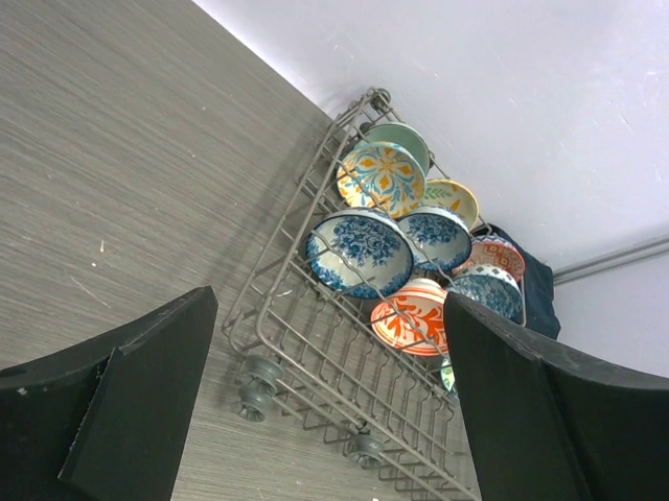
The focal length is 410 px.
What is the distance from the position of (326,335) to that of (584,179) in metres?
0.588

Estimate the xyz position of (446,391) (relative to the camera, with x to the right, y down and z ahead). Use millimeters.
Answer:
(157, 196, 570)

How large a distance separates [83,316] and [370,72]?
0.502 metres

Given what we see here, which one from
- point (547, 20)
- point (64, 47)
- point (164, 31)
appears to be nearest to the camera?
point (64, 47)

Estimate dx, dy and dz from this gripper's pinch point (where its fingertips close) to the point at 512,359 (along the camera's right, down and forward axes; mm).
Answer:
(43, 8, -56)

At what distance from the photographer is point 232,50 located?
539 millimetres

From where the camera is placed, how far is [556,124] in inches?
25.80

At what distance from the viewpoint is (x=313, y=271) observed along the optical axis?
47.8cm

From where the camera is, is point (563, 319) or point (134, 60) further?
point (563, 319)

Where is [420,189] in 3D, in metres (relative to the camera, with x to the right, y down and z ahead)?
(0.114, -0.082, 0.538)

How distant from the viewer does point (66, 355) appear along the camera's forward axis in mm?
85

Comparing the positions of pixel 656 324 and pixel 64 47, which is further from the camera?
pixel 656 324

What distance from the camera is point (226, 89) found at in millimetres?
502

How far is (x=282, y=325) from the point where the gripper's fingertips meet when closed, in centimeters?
29.0

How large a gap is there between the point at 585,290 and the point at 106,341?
40.71 inches

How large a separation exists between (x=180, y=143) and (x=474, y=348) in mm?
390

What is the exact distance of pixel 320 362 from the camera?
446mm

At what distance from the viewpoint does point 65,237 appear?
0.312 meters

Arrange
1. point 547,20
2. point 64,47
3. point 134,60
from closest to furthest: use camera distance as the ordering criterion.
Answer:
point 64,47 → point 134,60 → point 547,20

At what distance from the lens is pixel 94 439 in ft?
0.247

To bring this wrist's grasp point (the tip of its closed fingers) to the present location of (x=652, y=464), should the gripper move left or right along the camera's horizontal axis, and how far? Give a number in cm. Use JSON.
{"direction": "right", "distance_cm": 4.7}

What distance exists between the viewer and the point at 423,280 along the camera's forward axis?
0.485 meters

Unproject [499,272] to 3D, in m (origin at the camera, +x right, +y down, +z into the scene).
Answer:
(0.245, 0.031, 0.605)

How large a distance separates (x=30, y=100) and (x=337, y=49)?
393 millimetres

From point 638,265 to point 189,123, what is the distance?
0.925 metres

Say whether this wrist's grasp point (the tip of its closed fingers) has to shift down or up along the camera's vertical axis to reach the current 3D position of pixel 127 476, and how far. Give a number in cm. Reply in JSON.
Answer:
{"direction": "down", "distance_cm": 3.2}

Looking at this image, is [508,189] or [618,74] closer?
[618,74]
